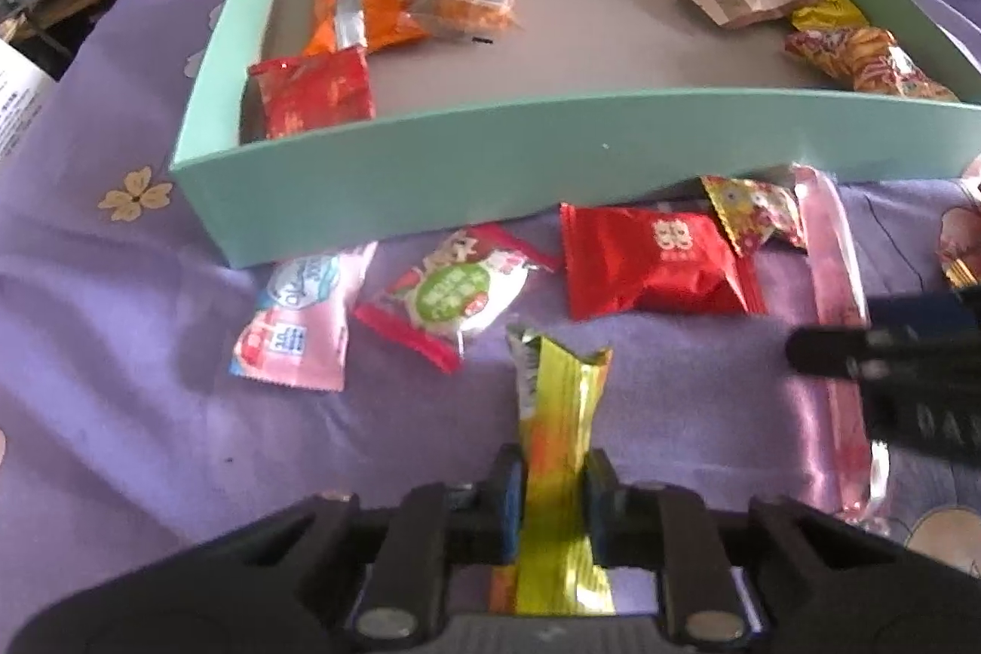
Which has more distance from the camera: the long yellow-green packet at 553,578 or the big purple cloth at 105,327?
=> The big purple cloth
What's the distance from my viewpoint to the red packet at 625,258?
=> Around 19.1 centimeters
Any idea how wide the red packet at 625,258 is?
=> Around 3.7 centimeters
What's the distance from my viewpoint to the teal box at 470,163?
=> Around 17.7 centimeters
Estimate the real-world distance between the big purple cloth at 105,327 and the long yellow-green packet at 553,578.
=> Around 19.0 centimeters
